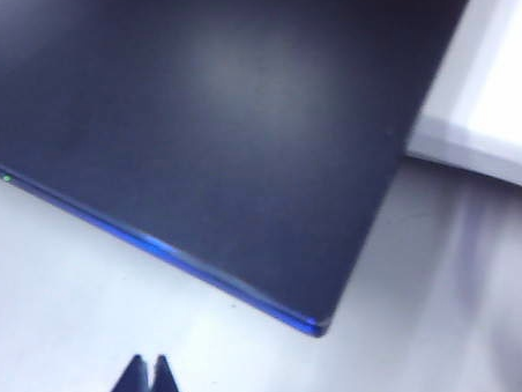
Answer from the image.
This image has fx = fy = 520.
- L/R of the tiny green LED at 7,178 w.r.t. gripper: left
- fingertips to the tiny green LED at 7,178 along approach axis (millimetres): 38
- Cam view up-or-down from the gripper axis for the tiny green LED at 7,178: up
